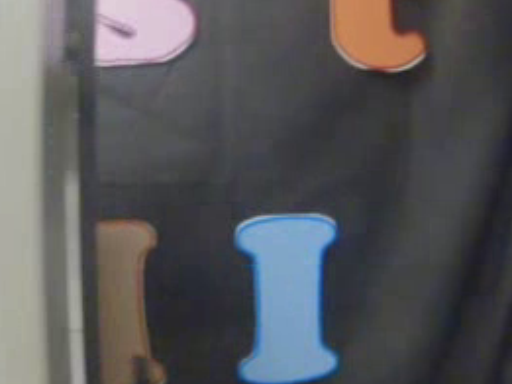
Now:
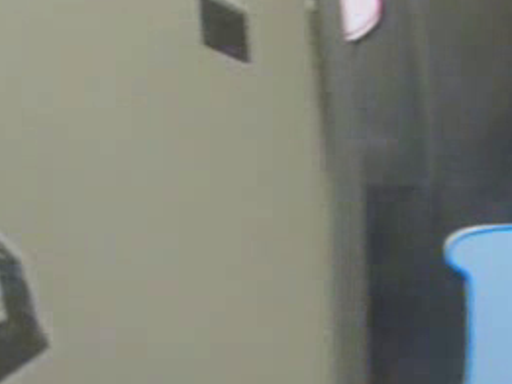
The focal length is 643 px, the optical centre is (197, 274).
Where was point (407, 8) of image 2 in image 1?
[219, 30]
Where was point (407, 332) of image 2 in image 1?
[203, 302]
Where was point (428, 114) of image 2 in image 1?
[228, 122]
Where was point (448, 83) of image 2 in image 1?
[247, 96]
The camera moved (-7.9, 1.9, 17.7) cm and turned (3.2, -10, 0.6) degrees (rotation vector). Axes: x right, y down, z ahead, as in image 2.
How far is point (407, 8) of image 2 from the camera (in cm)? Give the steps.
In image 1: (219, 30)
Lens distortion: too large to triangulate
Depth by eye ~ 71.6 cm
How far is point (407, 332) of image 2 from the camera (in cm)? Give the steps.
In image 1: (203, 302)
Lens distortion: too large to triangulate
Depth by eye ~ 75.5 cm
